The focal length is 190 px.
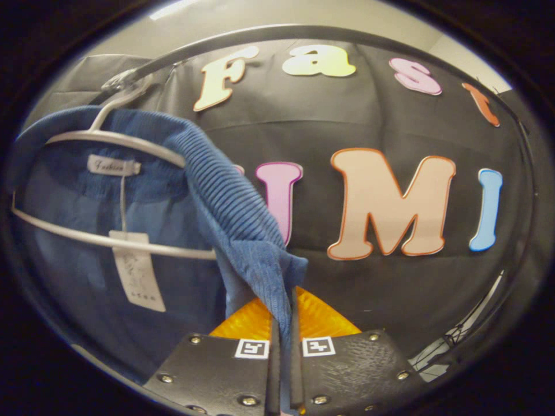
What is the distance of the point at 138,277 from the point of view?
117 mm

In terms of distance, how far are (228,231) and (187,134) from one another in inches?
3.69

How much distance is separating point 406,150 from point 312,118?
26.2 cm

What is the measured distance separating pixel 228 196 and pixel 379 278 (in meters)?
0.479

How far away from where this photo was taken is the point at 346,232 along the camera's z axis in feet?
1.371

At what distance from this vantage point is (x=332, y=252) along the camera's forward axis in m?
0.438

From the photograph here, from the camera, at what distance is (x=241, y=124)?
1.611 ft

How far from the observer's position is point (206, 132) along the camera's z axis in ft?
1.740

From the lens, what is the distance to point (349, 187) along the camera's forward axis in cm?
39.3

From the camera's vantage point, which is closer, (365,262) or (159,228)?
(159,228)

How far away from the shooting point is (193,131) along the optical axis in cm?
12.8

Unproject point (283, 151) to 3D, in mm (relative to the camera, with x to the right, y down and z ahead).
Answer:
(15, -165, 455)

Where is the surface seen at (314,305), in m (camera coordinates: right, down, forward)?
(0.024, 0.074, 0.105)

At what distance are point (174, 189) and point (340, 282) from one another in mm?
467

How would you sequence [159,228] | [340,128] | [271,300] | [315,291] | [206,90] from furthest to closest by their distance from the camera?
[206,90], [315,291], [340,128], [159,228], [271,300]

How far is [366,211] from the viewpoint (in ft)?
1.292

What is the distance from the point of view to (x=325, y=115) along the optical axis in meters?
0.419

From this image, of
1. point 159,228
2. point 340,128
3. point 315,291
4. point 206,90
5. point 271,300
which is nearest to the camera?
point 271,300

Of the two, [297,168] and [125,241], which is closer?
[125,241]

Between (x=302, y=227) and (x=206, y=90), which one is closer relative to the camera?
(x=302, y=227)

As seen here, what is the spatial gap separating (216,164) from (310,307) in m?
0.127

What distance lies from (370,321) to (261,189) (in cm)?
55.8

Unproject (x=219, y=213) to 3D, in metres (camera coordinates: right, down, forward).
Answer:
(-0.038, 0.004, 0.117)
